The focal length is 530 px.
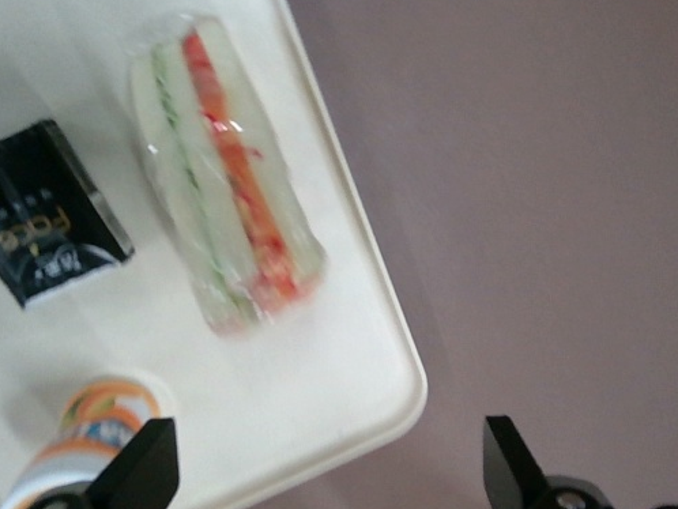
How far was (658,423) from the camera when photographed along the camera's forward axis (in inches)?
15.01

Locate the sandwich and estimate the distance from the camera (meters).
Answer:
[223, 180], 0.228 meters

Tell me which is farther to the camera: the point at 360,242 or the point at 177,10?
the point at 360,242

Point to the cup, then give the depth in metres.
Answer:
(86, 438), 0.244 metres

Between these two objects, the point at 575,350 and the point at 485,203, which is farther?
the point at 575,350

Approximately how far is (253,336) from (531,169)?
19.1 cm

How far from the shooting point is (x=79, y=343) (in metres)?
0.289

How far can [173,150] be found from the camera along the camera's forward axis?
0.743ft

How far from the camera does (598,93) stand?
0.988 feet

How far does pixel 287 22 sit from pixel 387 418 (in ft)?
0.787

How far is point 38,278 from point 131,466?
6.53 inches

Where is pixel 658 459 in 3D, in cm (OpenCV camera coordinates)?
(24.6, 15.8, 39.2)

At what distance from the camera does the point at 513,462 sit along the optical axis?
11.0 centimetres

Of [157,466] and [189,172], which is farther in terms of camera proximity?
[189,172]

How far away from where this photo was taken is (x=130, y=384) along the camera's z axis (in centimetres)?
29.7

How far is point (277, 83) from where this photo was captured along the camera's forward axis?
27.0 cm

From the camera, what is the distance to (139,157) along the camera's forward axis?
26.9 centimetres

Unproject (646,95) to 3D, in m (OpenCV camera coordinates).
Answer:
(0.188, -0.097, 0.307)

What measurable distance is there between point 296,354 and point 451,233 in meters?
0.117

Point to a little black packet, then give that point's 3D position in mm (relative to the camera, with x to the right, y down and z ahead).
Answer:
[33, 211], at (-137, -19, 241)
